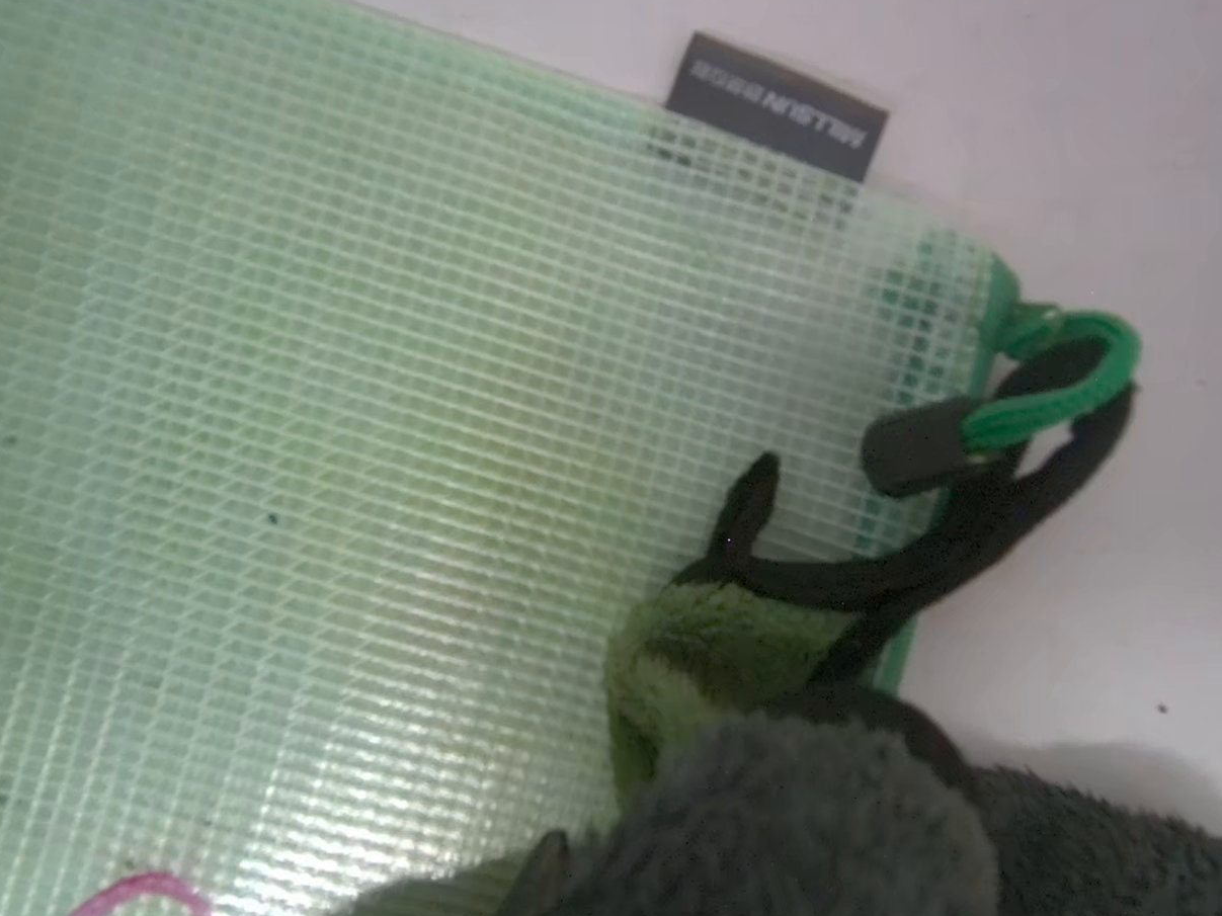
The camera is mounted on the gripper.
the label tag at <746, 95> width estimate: 13 mm.
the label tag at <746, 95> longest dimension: 36 mm.
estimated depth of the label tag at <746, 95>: 116 mm.
